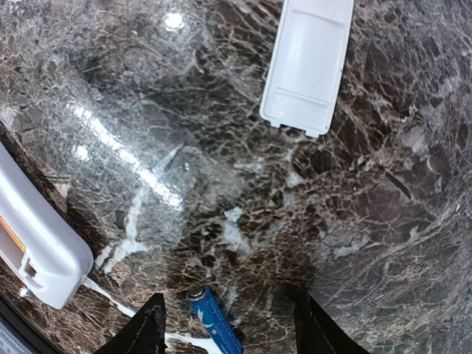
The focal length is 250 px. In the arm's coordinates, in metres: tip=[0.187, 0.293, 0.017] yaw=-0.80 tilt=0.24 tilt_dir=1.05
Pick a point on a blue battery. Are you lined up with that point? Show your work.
Blue battery: pixel (200, 298)
Going straight down, the gripper lands at: (231, 296)
Offset right in the picture ≈ -0.012 m
Offset up in the picture ≈ 0.001 m
Picture right, in the arm's axes = (cos(yaw), sin(yaw)) = (cos(-0.80), sin(-0.80)) = (0.697, -0.717)
Picture up, in the arm's axes = (-sin(yaw), cos(yaw)) = (0.717, 0.697)
Move = offset right * picture right + offset up * picture up = -0.012 * (0.697, -0.717) + 0.001 * (0.717, 0.697) = (-0.008, 0.009) m
Target = tip + move = (0.187, 0.293) + (-0.008, 0.009) = (0.179, 0.302) m
Distance to move = sqrt((-0.008)^2 + 0.009^2) = 0.012 m
Lined up (within 0.02 m)? 0.012 < 0.02, so yes
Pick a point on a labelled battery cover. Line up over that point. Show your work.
Labelled battery cover: pixel (307, 63)
Going straight down, the gripper lands at: (231, 296)
Offset right in the picture ≈ 0.026 m
Offset up in the picture ≈ 0.092 m
Picture right, in the arm's axes = (cos(yaw), sin(yaw)) = (cos(-0.80), sin(-0.80)) = (0.697, -0.717)
Picture up, in the arm's axes = (-sin(yaw), cos(yaw)) = (0.717, 0.697)
Move = offset right * picture right + offset up * picture up = 0.026 * (0.697, -0.717) + 0.092 * (0.717, 0.697) = (0.084, 0.045) m
Target = tip + move = (0.187, 0.293) + (0.084, 0.045) = (0.271, 0.338) m
Distance to move = sqrt(0.084^2 + 0.045^2) = 0.095 m
Already lined up (within 0.02 m)? 0.095 >= 0.02, so no
